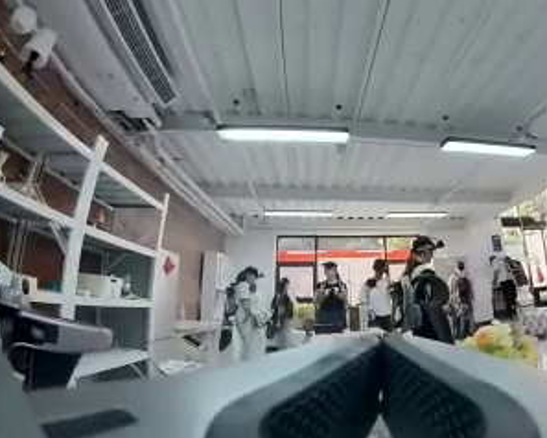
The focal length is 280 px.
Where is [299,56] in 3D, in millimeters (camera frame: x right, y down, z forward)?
(133, -1305, 2077)

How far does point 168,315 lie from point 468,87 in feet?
12.09

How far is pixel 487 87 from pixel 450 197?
253.7cm

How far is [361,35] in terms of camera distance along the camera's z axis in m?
1.75

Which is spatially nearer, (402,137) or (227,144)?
(402,137)

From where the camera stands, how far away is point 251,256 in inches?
210.33

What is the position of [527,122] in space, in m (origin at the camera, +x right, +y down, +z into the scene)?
(2.720, -1.099, 2.078)

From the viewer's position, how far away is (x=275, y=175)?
14.256ft

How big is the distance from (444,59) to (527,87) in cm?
97.6

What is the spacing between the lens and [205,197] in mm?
4308

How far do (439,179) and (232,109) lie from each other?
10.466 ft

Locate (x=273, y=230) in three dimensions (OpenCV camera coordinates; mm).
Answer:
(-4, 223, 5366)

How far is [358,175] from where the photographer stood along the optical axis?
4020 mm

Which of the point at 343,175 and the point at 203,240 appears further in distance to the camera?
the point at 203,240

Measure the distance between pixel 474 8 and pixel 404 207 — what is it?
3.60m

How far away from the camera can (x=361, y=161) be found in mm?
3589

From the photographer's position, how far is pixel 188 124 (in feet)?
9.69

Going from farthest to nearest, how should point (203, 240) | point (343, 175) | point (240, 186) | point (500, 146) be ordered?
1. point (203, 240)
2. point (240, 186)
3. point (343, 175)
4. point (500, 146)

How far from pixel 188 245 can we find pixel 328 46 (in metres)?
3.82

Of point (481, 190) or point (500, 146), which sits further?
point (481, 190)

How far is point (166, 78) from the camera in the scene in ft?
7.36

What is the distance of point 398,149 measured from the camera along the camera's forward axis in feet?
10.39

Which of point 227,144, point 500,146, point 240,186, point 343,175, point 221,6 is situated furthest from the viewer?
point 240,186
